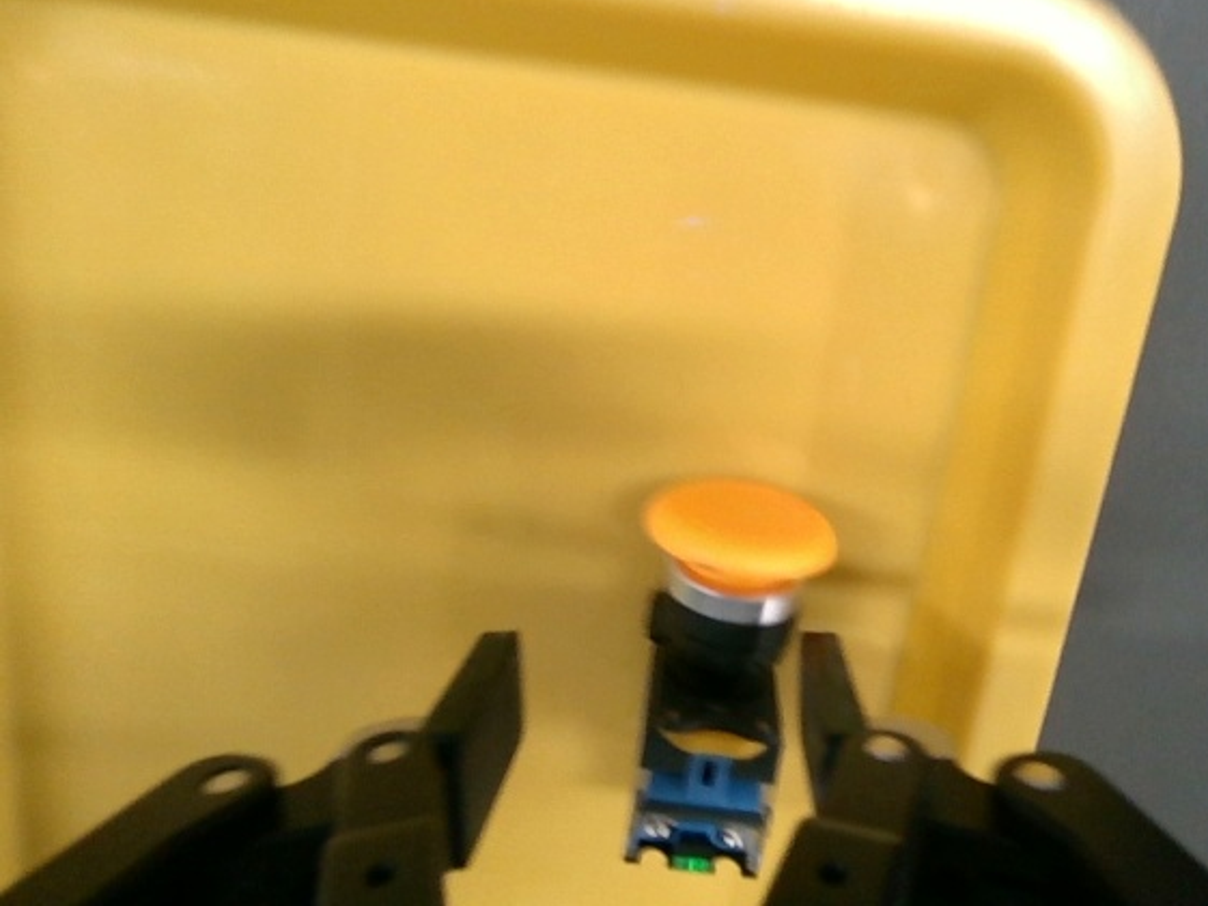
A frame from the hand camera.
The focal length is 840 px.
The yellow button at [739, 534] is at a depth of 16.3 cm.
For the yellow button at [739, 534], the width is 3.6 cm.
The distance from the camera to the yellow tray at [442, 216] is 17.7 cm.
